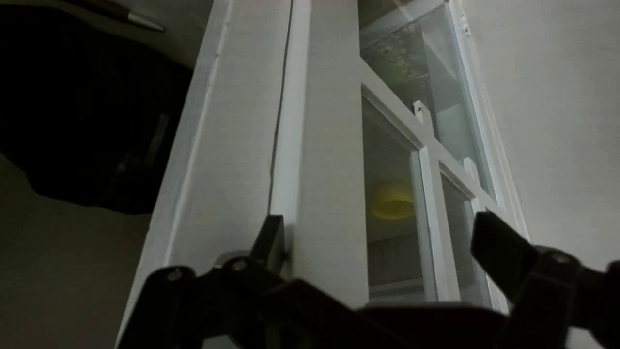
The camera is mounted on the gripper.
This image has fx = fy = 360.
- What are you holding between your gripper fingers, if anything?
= Nothing
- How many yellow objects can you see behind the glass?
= One
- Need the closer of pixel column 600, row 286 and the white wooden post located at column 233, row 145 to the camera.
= pixel column 600, row 286
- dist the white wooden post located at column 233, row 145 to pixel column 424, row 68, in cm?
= 41.9
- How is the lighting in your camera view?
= The scene is dim, with the dark areas on the left showing little detail.
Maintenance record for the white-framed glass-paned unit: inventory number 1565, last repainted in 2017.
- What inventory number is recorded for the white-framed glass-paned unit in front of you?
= 1565
